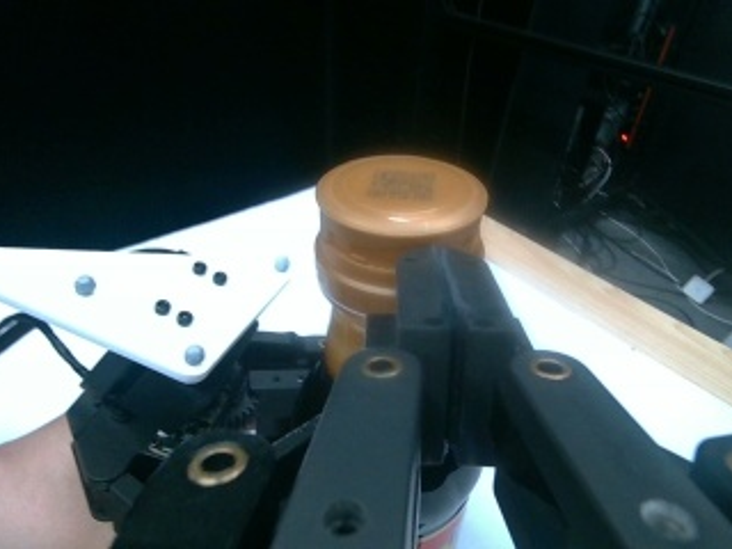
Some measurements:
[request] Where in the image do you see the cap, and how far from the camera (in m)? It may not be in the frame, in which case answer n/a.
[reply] (399, 207), 0.11 meters
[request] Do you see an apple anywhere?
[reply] No
